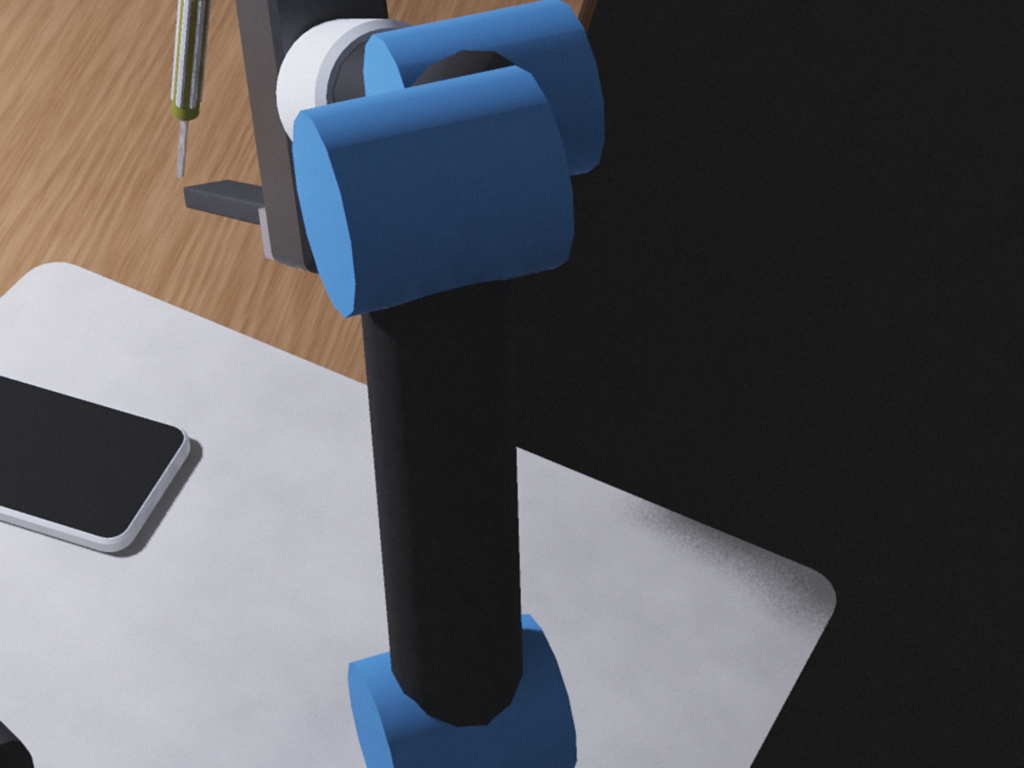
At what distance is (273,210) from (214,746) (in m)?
0.206

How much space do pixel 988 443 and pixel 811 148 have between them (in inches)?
16.63

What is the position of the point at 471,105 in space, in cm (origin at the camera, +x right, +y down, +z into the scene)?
(-1.0, -7.1, 52.3)

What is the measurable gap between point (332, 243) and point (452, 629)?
0.456 ft

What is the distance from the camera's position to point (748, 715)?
2.623 feet

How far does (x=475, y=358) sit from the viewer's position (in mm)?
552

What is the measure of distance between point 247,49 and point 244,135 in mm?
300

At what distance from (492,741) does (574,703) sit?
6.48 inches

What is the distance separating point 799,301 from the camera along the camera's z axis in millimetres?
1934

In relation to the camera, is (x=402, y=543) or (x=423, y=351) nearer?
(x=423, y=351)

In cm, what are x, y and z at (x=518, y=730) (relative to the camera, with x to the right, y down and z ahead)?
(0.2, 10.9, 64.2)

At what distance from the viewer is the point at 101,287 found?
0.959m

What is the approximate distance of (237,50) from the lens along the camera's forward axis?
3.579 ft

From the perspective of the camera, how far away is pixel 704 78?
2171mm

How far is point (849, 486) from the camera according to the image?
1772mm

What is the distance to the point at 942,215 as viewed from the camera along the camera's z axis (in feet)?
6.648

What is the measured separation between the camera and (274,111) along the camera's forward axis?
73.2 cm

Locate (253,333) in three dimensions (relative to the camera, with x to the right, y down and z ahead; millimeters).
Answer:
(-119, -23, 941)

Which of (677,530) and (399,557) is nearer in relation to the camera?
(399,557)

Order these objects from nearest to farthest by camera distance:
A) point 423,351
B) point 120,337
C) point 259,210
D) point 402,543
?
point 423,351 → point 402,543 → point 259,210 → point 120,337

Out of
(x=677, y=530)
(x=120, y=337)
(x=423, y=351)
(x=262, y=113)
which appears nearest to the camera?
(x=423, y=351)

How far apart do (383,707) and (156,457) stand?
273mm
